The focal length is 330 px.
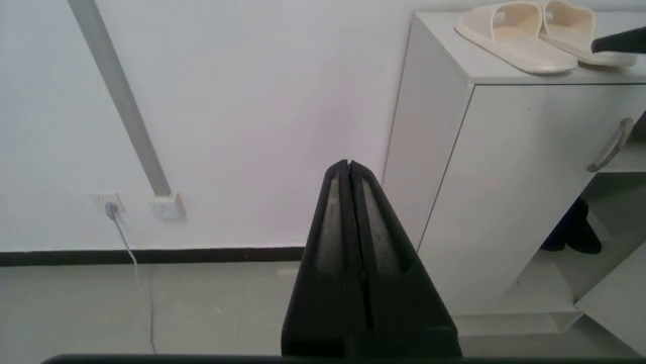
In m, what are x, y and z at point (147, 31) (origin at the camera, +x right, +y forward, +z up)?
(-0.350, 0.662, 0.312)

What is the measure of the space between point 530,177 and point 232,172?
0.70 metres

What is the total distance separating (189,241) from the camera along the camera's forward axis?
1.11 metres

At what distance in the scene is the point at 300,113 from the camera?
2.628 feet

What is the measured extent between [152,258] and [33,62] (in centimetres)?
68.6

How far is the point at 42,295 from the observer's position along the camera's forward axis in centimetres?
108.1

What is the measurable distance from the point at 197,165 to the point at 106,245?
0.51 meters

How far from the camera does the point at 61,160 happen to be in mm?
861

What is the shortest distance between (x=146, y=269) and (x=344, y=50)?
98.7 centimetres

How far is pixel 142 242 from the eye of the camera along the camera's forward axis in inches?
43.29

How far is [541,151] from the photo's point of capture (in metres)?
0.52

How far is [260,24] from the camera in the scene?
2.174 ft

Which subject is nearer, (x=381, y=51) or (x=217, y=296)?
(x=381, y=51)

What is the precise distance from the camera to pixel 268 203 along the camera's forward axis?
39.58 inches

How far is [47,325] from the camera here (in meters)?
1.02

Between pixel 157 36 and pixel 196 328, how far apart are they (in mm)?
832

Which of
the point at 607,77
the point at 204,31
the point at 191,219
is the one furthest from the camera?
the point at 191,219

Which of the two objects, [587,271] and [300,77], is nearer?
[300,77]

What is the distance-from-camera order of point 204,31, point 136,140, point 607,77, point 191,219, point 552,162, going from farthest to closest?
1. point 191,219
2. point 136,140
3. point 204,31
4. point 552,162
5. point 607,77

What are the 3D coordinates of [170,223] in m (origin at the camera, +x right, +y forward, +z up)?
(-0.479, 1.043, -0.117)

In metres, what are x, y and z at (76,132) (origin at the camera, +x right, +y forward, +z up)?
(-0.604, 0.809, 0.133)

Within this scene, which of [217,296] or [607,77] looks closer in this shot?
[607,77]

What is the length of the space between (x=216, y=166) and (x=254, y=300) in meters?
0.48
